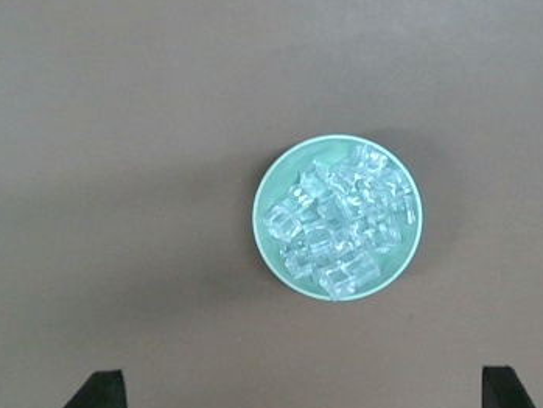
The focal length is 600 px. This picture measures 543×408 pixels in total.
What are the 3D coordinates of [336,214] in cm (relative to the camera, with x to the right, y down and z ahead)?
(5.3, 0.8, 48.2)

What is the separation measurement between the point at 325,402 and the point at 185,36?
349 mm

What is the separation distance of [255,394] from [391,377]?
0.410ft

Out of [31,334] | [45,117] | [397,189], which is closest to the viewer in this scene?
[397,189]

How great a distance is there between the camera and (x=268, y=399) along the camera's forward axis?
0.57 metres

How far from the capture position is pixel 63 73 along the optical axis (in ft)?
1.72

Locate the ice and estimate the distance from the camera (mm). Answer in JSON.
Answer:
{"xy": [341, 218], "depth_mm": 482}

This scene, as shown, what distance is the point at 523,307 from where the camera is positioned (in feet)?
1.72

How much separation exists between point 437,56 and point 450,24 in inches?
1.13

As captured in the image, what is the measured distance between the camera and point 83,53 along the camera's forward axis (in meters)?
0.52

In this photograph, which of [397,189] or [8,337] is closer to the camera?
[397,189]

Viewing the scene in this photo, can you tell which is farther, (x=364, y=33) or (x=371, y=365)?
(x=371, y=365)

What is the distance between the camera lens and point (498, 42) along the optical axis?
0.48 m

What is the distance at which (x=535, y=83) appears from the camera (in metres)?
0.48

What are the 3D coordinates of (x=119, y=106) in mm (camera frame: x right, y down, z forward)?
(-128, -83, 525)

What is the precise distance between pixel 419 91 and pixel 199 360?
31.1 centimetres

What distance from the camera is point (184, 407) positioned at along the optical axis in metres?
0.58

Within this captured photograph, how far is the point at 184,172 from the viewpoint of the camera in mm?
532
